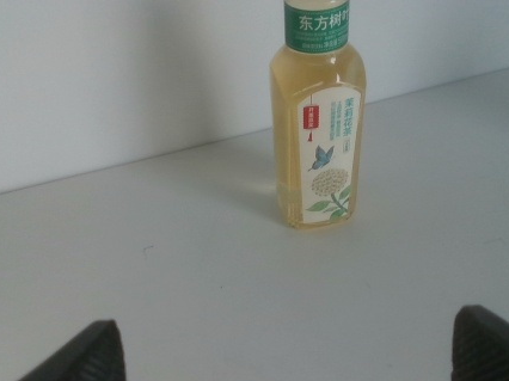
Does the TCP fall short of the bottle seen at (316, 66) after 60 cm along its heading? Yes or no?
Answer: no
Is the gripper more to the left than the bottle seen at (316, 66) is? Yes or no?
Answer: yes
